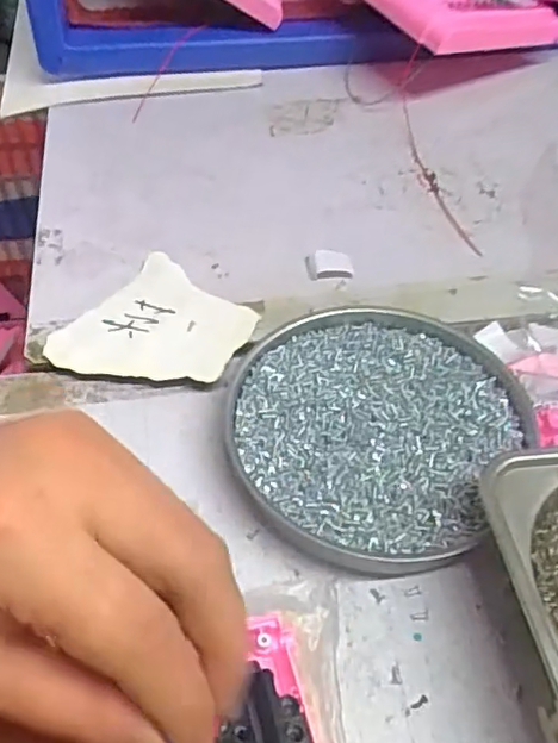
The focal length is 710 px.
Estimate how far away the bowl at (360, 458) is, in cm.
33.3
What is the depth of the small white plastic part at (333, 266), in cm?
40.6
